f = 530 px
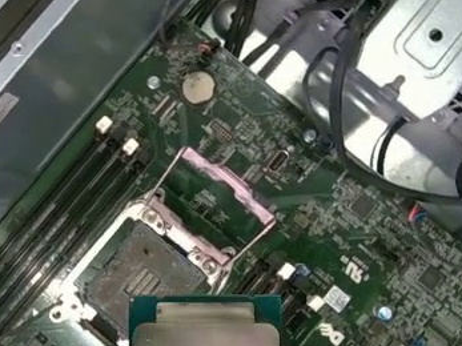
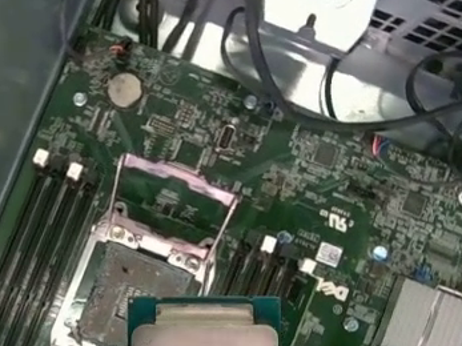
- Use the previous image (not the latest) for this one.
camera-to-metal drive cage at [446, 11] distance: 254 millimetres
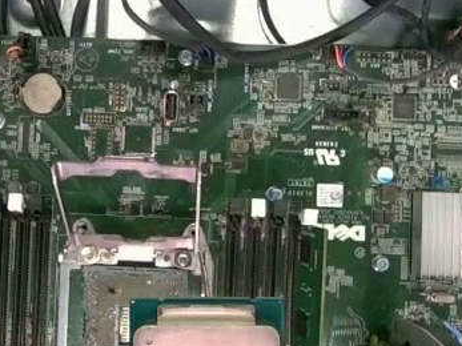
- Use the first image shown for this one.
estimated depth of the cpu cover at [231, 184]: 316 millimetres
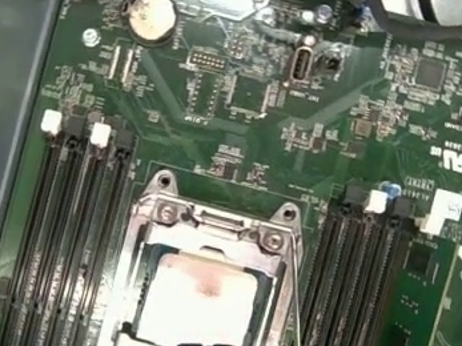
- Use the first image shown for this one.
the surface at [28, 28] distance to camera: 171 millimetres
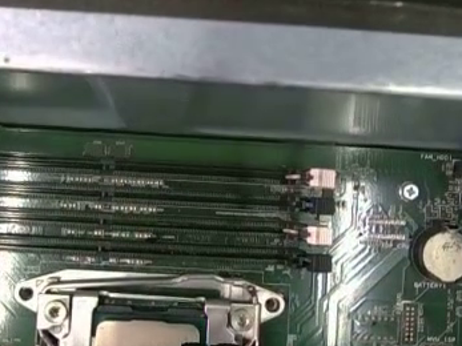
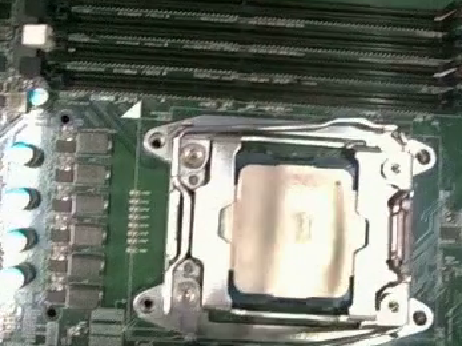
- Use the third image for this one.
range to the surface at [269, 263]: 261 millimetres
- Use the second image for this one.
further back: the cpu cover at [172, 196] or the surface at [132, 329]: the cpu cover at [172, 196]
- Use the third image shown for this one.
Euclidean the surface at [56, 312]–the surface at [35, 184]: 64 millimetres
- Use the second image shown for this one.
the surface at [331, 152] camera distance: 315 millimetres
